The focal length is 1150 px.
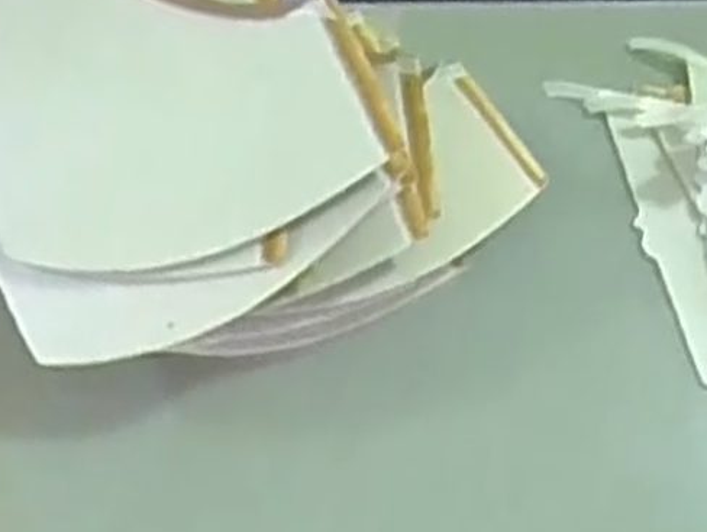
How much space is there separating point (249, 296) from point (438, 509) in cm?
6.5

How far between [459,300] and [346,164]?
0.06 m

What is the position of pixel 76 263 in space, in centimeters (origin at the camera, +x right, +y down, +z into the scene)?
(-5.6, -0.1, 23.2)

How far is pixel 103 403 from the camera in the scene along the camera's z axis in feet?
0.83

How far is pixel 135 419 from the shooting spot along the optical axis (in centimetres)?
25.3

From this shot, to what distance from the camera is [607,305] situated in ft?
0.88

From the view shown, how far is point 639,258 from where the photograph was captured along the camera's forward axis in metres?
0.27

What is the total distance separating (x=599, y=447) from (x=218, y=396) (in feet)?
0.28

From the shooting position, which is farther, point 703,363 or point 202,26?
point 703,363

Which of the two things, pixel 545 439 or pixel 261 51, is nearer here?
pixel 261 51

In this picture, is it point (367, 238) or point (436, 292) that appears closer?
point (367, 238)

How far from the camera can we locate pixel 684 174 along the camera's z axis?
0.914 ft

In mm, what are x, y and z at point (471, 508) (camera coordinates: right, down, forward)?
(26, 52, 250)

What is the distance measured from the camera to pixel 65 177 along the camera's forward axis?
233 millimetres

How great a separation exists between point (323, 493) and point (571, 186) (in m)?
0.10

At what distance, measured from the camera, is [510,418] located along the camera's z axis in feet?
0.84

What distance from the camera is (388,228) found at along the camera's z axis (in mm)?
237

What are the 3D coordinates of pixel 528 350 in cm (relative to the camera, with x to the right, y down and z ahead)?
(4.0, 1.9, 26.3)

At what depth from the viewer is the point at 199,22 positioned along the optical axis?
0.754 feet

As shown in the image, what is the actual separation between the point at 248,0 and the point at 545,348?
10.2cm

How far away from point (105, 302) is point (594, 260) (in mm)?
115
